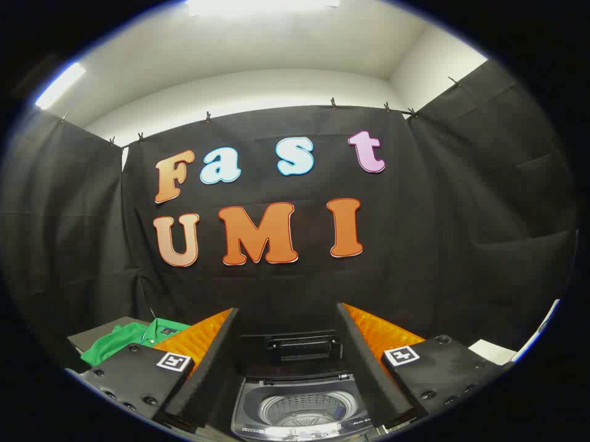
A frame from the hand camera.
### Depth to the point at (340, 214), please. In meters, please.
Depth: 0.958 m.

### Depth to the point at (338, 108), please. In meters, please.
Depth: 1.044 m.

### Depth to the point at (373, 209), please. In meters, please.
Depth: 0.971 m.

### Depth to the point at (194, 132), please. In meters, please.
Depth: 0.962 m.

